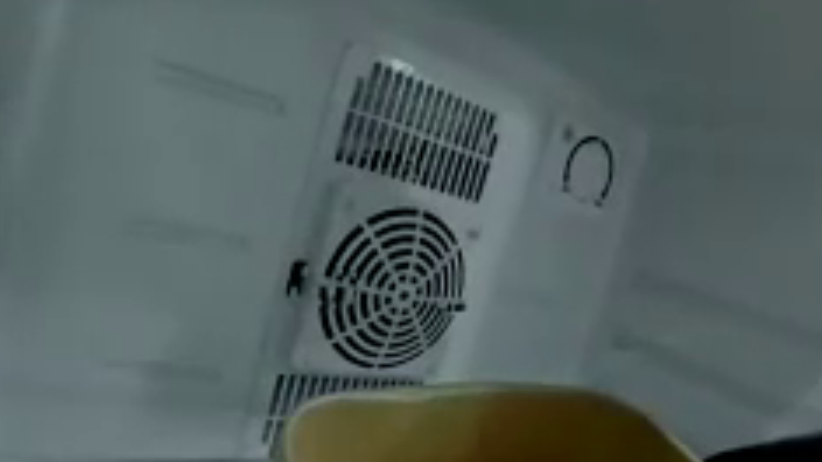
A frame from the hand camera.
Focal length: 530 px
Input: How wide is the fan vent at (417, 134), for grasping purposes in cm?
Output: I'd estimate 4.7 centimetres.
